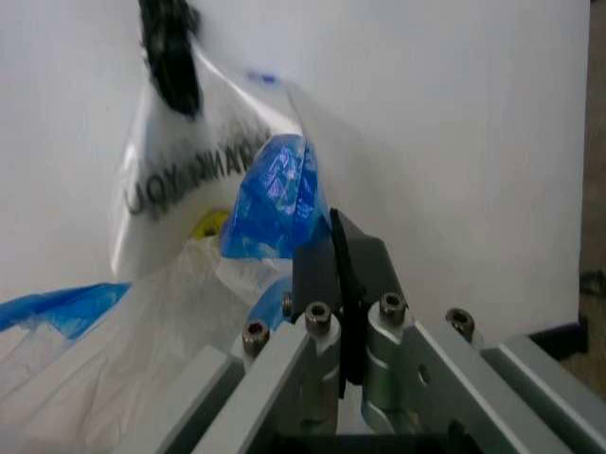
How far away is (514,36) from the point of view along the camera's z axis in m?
0.384

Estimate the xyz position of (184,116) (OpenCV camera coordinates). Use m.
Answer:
(-0.160, -0.115, 0.420)

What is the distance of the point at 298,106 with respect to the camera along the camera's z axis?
0.426 m

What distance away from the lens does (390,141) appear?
1.429ft

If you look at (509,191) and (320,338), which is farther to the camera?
(509,191)

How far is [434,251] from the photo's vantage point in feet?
1.602

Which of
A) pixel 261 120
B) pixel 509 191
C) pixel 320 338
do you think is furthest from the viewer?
pixel 509 191

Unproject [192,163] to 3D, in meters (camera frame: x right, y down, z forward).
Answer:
(-0.156, -0.071, 0.443)

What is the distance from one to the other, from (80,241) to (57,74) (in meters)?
0.203

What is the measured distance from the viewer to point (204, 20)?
396mm

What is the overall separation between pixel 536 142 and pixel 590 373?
0.328 m

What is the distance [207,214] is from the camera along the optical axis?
46.3 centimetres

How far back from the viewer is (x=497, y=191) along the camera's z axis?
45.1cm

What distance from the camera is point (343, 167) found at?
0.452 m

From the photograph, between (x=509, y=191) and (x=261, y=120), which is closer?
(x=261, y=120)

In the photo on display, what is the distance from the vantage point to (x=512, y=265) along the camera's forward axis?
0.490 m

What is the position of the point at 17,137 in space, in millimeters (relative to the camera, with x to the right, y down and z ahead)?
(-433, -104, 463)

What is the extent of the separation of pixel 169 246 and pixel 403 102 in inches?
14.14

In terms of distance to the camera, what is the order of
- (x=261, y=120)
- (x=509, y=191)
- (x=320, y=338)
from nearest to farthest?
(x=320, y=338) → (x=261, y=120) → (x=509, y=191)

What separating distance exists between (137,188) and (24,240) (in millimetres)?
300

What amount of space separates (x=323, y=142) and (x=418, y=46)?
0.154 meters

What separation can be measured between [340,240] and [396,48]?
13.61 inches
